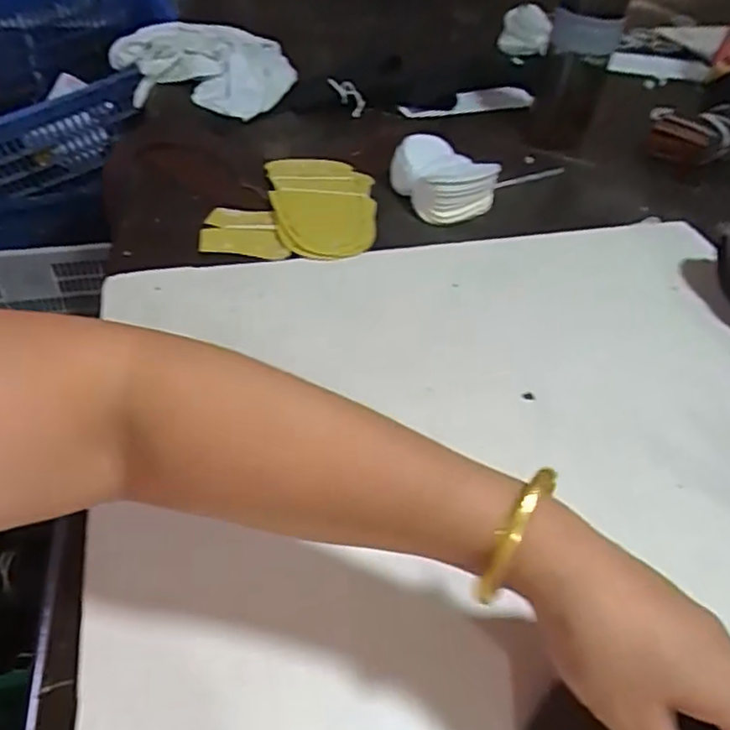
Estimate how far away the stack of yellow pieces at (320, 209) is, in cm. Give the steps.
Edges: (271, 208), (376, 208)
Actual span: about 10.3 cm
Span in the image = 376 - 271 = 105 px
Focal length: about 620 px
Depth = focal length * actual span / span in the image = 620 * 10.3 / 105 = 60.8 cm
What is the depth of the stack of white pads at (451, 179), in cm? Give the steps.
Edges: (391, 160), (492, 206)
Actual span: about 11.4 cm
Span in the image = sqrt((492 - 391)^2 + (206 - 160)^2) = 111 px
Depth = focal length * actual span / span in the image = 620 * 11.4 / 111 = 63.7 cm
